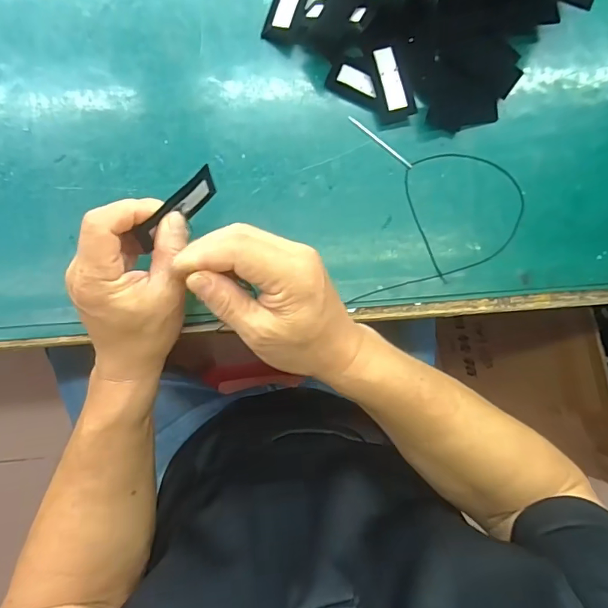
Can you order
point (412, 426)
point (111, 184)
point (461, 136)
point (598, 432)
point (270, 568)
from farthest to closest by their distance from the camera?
point (598, 432)
point (461, 136)
point (111, 184)
point (412, 426)
point (270, 568)

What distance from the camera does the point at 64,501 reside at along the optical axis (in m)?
0.331

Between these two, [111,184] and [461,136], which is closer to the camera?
[111,184]

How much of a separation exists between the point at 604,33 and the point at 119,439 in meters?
0.575

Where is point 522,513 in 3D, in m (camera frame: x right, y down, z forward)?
(0.159, 0.152, 0.337)

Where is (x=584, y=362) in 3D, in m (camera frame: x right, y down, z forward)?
(0.415, 0.087, 0.679)

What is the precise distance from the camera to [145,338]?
31.0 cm

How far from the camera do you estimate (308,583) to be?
24.6 cm

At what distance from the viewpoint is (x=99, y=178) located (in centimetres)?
38.4

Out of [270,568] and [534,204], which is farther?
[534,204]

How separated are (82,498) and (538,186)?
1.527ft

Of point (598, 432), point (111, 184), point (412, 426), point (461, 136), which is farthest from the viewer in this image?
point (598, 432)

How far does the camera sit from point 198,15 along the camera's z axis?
1.313 ft

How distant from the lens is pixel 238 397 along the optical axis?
577 mm

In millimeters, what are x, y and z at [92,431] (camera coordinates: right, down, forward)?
(-151, 91, 324)

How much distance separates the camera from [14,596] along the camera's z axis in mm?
323

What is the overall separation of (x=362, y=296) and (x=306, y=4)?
26.7 centimetres

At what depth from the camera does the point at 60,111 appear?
0.381 meters

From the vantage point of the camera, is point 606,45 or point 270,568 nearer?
point 270,568

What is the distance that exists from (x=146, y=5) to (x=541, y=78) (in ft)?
1.227

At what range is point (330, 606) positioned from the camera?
231 millimetres

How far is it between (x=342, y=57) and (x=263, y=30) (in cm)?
7.5

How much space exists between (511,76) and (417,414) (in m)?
0.326
